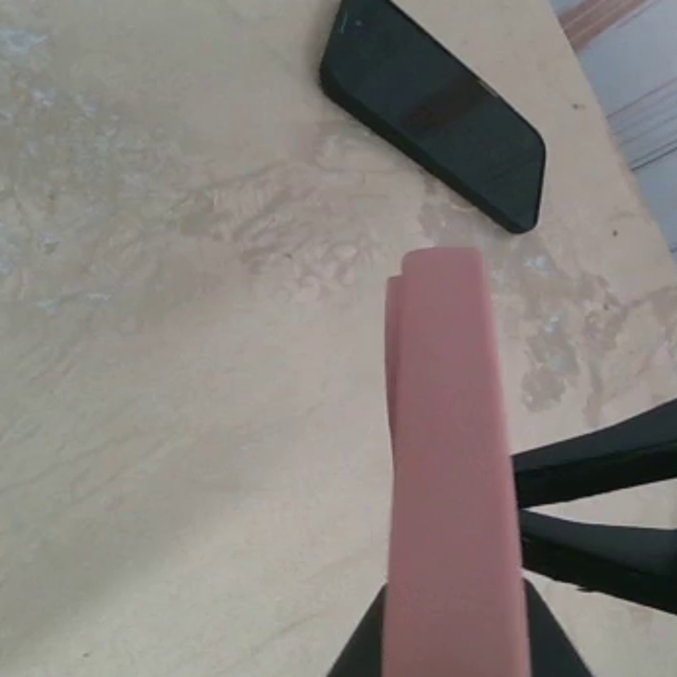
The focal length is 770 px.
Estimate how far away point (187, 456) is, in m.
0.27
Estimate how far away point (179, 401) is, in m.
0.27
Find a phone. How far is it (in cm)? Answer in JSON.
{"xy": [387, 71], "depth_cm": 38.1}
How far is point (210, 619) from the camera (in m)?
0.26
